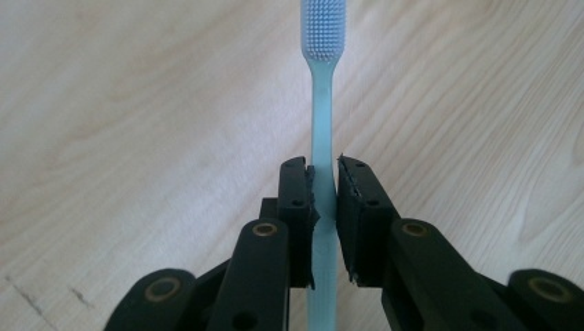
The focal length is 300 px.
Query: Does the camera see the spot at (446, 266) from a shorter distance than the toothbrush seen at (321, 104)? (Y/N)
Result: Y
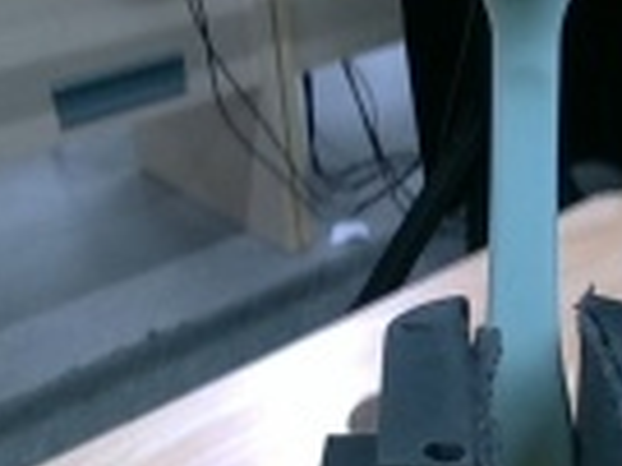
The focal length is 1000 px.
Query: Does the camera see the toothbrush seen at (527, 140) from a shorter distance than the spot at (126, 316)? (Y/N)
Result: Y
